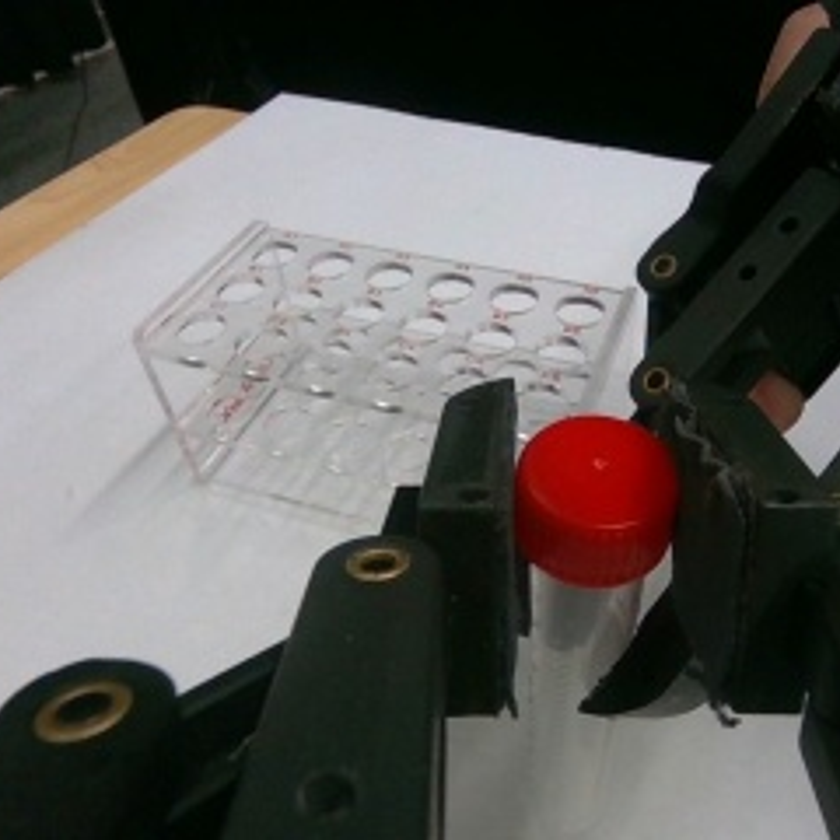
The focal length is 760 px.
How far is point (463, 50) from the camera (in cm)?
106.1
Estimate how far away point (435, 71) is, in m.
1.119
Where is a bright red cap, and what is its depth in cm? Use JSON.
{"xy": [596, 474], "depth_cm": 9.9}
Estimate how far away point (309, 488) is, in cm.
29.3
